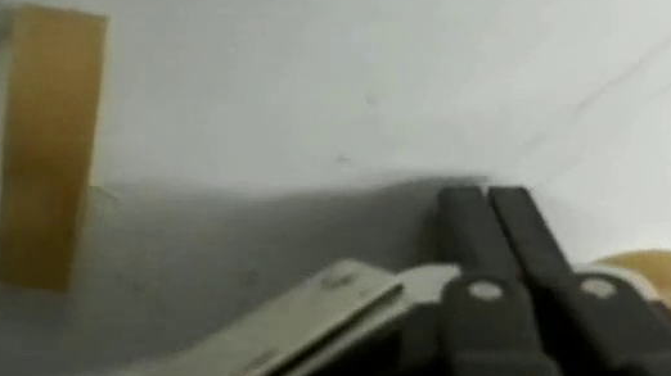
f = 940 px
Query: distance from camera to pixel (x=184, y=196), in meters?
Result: 0.166 m.
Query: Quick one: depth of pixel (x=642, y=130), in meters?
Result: 0.171 m.
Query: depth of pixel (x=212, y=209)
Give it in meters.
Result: 0.169 m.
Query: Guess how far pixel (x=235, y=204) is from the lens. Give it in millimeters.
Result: 169 mm.
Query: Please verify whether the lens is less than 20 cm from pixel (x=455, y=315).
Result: Yes.
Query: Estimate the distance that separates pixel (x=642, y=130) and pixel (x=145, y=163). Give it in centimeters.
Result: 8.9 cm.
